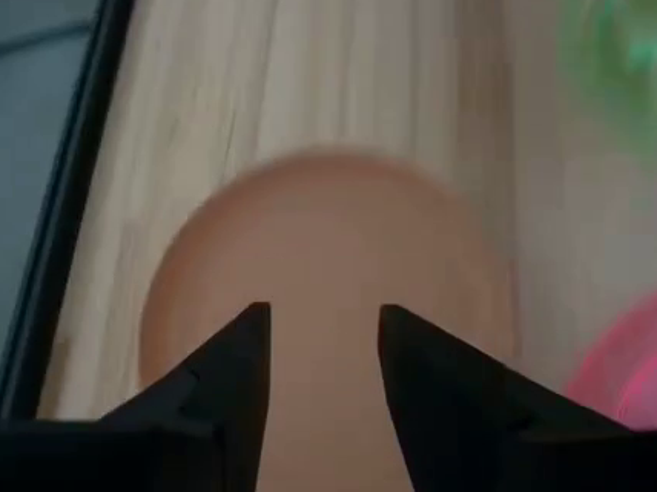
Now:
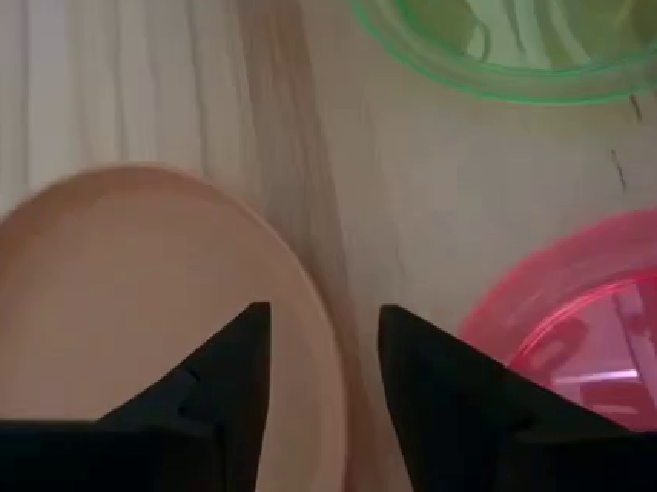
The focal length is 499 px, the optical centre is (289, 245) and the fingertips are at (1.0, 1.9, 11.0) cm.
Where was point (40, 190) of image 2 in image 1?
[264, 164]
